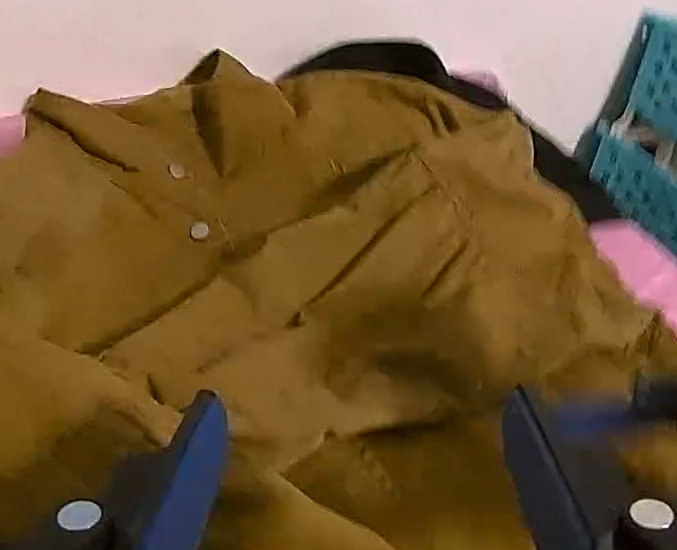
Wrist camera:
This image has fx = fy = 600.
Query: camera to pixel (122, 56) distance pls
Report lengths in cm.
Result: 38.2 cm
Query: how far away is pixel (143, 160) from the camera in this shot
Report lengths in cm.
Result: 35.9 cm
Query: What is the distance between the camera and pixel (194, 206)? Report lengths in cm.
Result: 36.8 cm
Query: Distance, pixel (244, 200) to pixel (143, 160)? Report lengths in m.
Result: 0.072 m
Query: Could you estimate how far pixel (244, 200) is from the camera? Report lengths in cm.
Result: 38.9 cm
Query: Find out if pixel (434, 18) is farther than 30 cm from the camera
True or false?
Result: true
